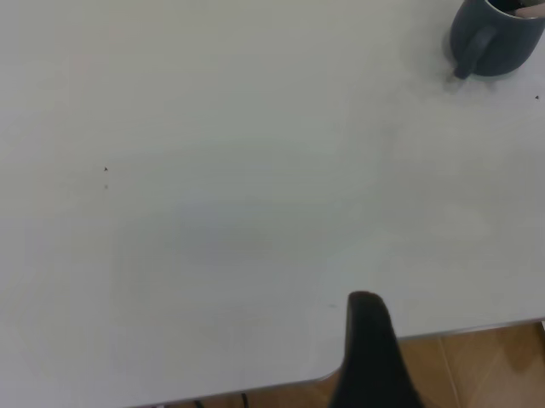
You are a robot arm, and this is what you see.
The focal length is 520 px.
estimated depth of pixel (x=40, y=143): 55 cm
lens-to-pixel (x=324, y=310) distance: 47 cm
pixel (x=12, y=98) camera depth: 58 cm
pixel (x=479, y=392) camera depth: 145 cm
